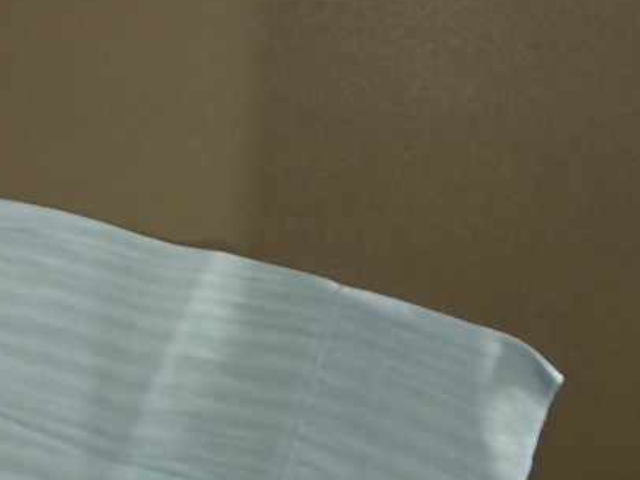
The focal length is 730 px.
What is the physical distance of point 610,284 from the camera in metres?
0.151

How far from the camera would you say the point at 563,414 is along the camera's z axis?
0.150 meters

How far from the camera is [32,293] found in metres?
0.158

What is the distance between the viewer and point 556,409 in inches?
5.91

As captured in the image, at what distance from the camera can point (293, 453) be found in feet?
0.498

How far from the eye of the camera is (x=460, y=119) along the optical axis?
155 mm

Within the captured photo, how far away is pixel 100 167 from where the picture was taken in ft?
0.521

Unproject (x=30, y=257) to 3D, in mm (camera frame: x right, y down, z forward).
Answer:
(-62, 4, 158)

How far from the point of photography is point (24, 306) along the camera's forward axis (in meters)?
0.158

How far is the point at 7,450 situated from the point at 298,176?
0.085 m

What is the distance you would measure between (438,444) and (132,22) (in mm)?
110

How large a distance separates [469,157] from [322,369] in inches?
2.14

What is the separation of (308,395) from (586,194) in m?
0.072

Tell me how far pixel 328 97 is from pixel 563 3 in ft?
0.172

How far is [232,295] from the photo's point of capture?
6.10 inches

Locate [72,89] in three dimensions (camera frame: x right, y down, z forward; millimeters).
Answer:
(-53, -32, 160)

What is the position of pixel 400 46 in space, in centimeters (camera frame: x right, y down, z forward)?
(1.7, -4.0, 15.6)

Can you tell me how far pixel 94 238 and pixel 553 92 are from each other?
0.101 metres
